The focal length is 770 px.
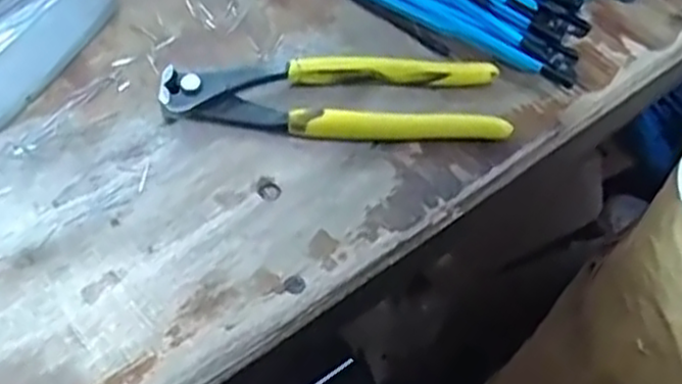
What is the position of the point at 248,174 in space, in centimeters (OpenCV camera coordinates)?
(-4.3, -0.8, 35.5)

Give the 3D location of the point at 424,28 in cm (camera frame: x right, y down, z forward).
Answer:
(4.6, -9.0, 42.0)

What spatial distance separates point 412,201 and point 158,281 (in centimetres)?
11.8

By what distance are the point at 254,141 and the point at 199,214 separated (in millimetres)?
47

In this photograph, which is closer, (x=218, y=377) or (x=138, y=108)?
(x=218, y=377)

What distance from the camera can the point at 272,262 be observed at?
12.86 inches

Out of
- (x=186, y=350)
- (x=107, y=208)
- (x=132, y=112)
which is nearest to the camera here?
(x=186, y=350)

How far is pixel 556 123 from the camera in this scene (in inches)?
15.17

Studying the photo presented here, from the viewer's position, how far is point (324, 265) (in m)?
0.327

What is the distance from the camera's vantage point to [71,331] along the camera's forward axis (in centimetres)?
30.3

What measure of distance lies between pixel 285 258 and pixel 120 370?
0.264 ft

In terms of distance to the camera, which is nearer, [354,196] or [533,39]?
[354,196]

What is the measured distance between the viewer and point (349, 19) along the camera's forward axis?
1.386ft

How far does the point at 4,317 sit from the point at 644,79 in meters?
0.336

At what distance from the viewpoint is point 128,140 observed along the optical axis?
36.3cm

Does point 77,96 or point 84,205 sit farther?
point 77,96

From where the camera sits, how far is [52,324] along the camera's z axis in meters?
0.304

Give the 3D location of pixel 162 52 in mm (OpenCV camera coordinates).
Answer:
(-93, -73, 400)

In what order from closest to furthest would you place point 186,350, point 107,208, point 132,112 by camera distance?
point 186,350
point 107,208
point 132,112

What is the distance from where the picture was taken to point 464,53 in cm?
41.5

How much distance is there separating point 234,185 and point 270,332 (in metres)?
0.076

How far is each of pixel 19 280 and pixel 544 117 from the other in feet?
0.842

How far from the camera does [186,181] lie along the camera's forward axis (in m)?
0.352
